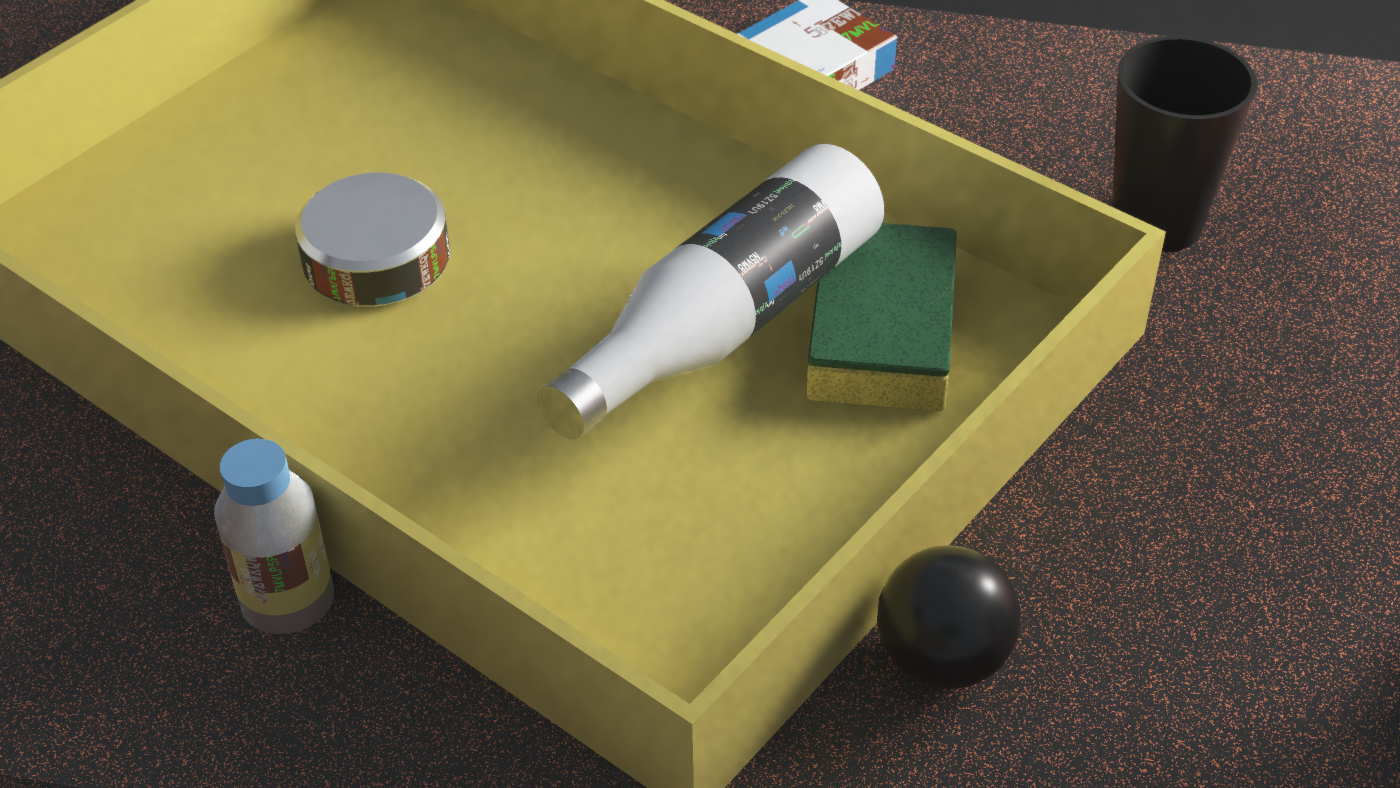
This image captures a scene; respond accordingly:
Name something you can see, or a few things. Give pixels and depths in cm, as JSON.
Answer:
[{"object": "cup", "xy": [1175, 147], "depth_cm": 107.9}]

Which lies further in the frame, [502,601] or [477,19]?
[477,19]

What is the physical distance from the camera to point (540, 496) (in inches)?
39.94

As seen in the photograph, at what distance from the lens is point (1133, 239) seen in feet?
3.454

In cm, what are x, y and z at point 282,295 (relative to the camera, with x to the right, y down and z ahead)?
(-23.8, -5.6, 112.3)

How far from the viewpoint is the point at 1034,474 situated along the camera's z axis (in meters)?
1.026

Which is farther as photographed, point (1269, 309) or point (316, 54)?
point (316, 54)

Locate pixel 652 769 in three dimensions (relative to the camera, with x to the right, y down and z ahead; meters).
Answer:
(-0.021, 0.168, 0.880)

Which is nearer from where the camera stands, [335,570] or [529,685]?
[529,685]

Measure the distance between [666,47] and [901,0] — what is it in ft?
1.409

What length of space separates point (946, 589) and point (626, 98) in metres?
0.478

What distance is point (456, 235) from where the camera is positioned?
1.157 meters

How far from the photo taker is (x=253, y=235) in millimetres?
1159

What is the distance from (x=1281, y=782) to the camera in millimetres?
894

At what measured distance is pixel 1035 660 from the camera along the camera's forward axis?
94.3 cm

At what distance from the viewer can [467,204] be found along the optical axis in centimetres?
117.7

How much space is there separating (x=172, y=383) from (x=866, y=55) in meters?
0.496

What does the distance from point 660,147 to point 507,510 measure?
304 millimetres
